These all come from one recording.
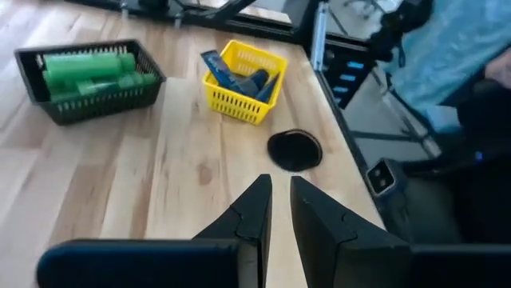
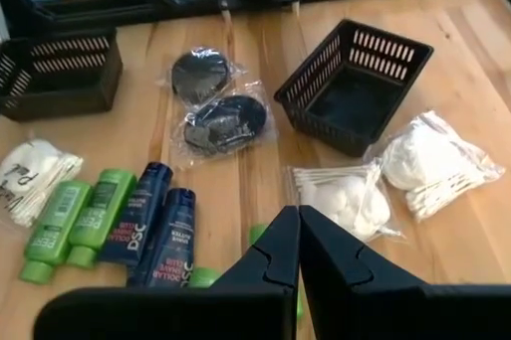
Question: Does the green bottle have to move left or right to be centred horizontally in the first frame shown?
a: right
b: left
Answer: a: right

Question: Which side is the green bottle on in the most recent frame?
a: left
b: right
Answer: a: left

